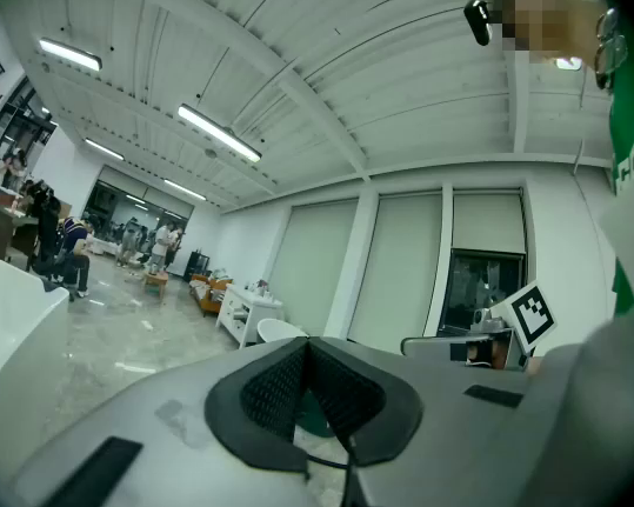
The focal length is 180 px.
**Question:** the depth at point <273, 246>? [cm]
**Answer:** 319.2 cm

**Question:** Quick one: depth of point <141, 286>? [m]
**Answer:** 2.714 m

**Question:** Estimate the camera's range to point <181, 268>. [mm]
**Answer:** 4660 mm

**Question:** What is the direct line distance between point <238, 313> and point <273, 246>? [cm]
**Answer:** 142.2 cm

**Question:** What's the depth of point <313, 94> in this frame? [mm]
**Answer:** 1341 mm

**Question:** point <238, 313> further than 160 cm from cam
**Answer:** yep

